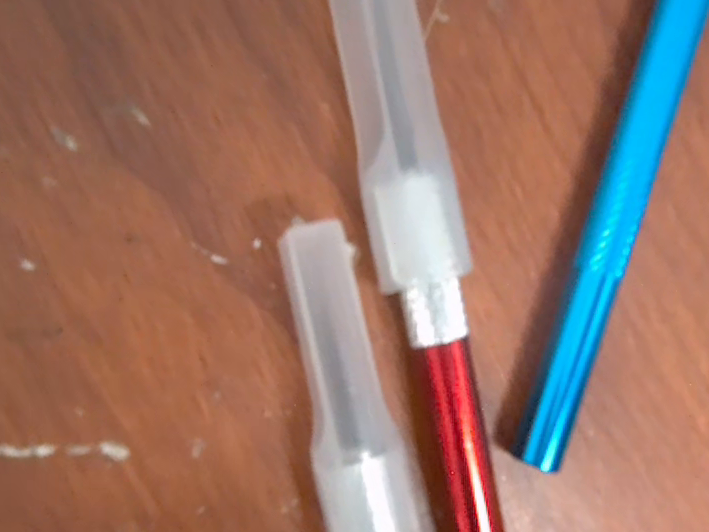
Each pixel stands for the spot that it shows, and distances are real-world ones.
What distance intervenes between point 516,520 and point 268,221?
5.5 centimetres

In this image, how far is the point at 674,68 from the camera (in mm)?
101

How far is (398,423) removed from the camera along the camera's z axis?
0.10 metres

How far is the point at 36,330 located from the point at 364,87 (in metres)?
0.05

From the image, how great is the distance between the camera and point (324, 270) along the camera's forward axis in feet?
0.31

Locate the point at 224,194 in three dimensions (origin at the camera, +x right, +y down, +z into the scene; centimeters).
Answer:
(-1.7, -0.8, 9.6)

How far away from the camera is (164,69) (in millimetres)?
96

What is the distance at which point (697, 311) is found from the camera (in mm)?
105

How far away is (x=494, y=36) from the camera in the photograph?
0.10m

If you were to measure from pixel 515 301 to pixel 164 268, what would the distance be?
50mm

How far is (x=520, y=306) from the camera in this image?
0.329 feet

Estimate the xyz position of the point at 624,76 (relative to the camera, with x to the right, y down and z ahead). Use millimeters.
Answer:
(42, -27, 106)

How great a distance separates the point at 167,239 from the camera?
3.70 inches

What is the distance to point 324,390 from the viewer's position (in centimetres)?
9.2

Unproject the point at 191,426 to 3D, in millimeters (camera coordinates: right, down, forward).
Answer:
(-22, 21, 92)

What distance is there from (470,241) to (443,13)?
30 mm

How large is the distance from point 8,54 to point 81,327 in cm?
3.2

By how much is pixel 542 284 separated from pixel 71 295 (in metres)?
0.07
